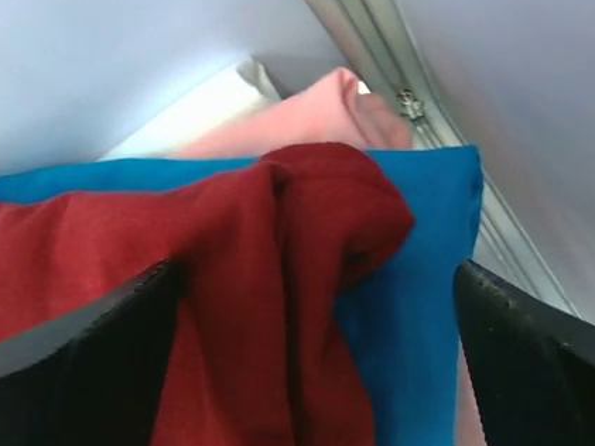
In this image, the depth of the spot at (x=6, y=275) is roughly 6.6 inches.
The estimated distance from the spot at (x=199, y=335) to the spot at (x=525, y=424) is 3.1 inches.
Between the spot at (x=386, y=240) and the spot at (x=197, y=157), the one closer to the camera is the spot at (x=386, y=240).
Depth-wise, of the spot at (x=447, y=196) and the spot at (x=482, y=398), the nearer is the spot at (x=482, y=398).
As for the spot at (x=525, y=424) and the spot at (x=199, y=335), the farther away is the spot at (x=199, y=335).
